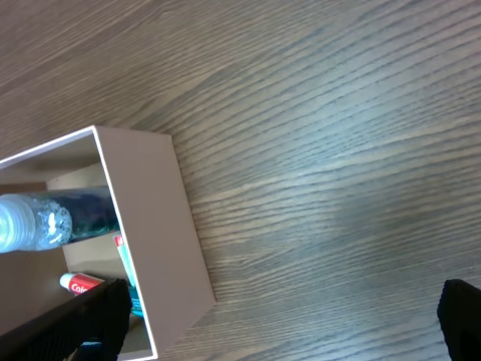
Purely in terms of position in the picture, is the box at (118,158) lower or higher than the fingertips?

Higher

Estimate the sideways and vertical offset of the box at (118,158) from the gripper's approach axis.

Left: 13.3 centimetres, then down: 2.4 centimetres

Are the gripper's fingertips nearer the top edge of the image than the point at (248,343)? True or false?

True

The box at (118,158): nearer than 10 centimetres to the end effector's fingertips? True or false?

False

